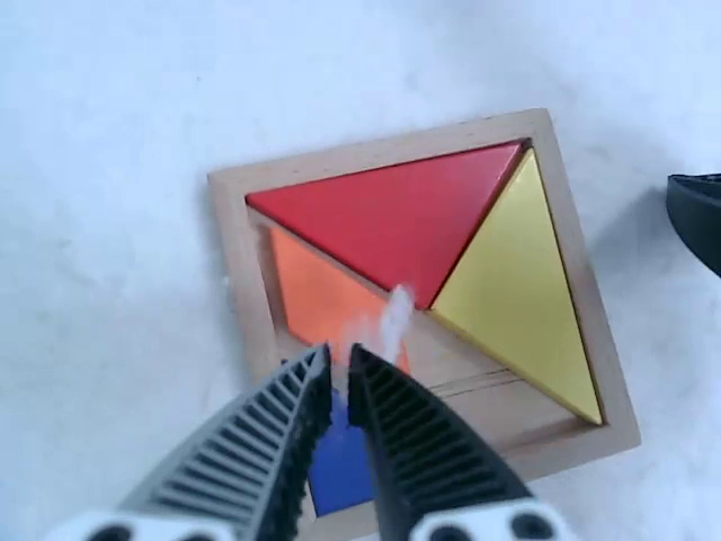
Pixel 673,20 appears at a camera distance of 8.2 inches.
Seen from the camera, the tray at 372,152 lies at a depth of 7.0 inches.
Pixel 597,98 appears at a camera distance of 7.8 inches.
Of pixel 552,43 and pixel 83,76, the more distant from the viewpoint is pixel 552,43.
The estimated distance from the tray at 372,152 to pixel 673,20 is 5.6 inches.
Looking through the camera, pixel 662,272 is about 7.6 inches away.
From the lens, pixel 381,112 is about 7.3 inches away.
